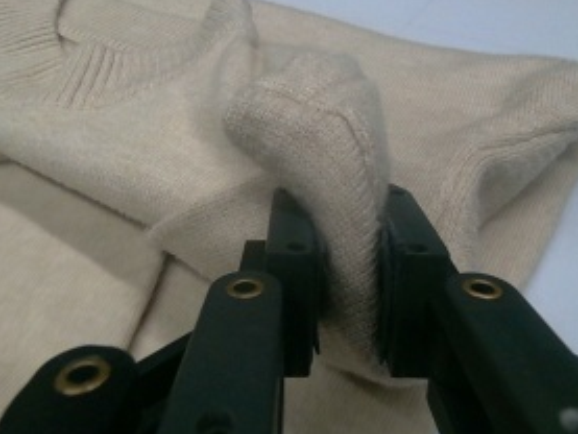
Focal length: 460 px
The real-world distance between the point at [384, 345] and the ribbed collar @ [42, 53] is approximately 22cm.
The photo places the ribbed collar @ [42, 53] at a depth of 22cm.
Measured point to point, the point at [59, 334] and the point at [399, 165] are 13cm apart.
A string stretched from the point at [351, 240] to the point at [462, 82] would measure 15cm.
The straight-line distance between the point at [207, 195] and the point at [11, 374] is 8cm.
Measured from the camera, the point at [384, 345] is 9cm away.
